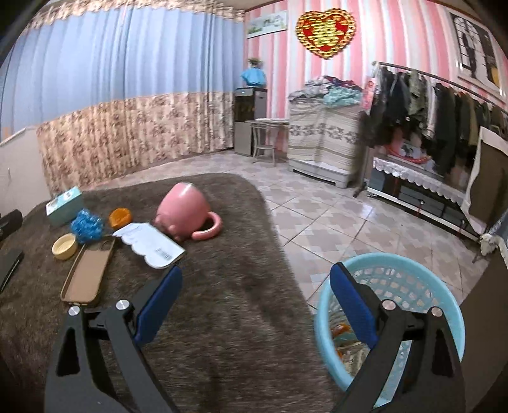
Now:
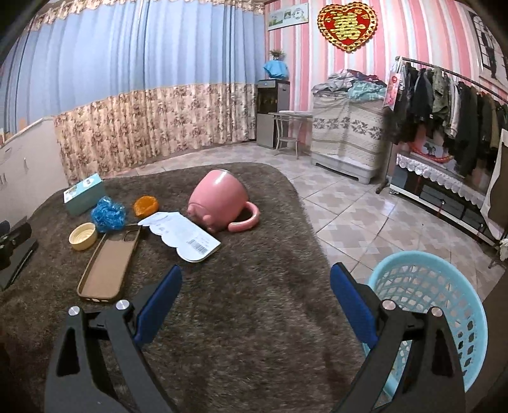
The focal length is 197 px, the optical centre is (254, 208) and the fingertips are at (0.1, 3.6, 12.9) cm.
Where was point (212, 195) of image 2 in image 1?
[177, 206]
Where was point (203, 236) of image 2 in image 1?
[169, 245]
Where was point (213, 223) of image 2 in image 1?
[178, 233]
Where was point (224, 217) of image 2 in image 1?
[188, 227]
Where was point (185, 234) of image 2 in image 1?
[153, 243]
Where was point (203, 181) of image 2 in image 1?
[169, 193]
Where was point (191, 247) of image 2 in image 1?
[157, 255]
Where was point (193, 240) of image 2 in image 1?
[160, 249]
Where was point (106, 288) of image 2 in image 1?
[85, 293]
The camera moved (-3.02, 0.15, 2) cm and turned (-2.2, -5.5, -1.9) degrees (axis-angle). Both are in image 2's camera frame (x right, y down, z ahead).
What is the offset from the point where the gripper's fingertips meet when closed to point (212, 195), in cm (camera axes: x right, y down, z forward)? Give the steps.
Same point in image 1: (177, 206)
Lens distortion: too large to triangulate
Estimated depth: about 25.9 cm
Right of the camera: about -5.7 cm
Down from the camera: about -1.8 cm
From the fingertips = (right, down, depth) - fingertips = (-5.7, -1.8, 25.9) - (0.1, 3.6, 12.9) = (-5.8, -5.4, 13.0) cm
Is that point where the fingertips would close? no
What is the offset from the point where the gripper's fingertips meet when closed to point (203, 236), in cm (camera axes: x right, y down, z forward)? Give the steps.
Same point in image 1: (169, 245)
Lens distortion: too large to triangulate
Estimated depth: about 24.4 cm
Right of the camera: about -6.6 cm
Down from the camera: about 3.6 cm
From the fingertips = (right, down, depth) - fingertips = (-6.6, 3.6, 24.4) - (0.1, 3.6, 12.9) = (-6.7, 0.0, 11.5) cm
Is that point where the fingertips would close? no
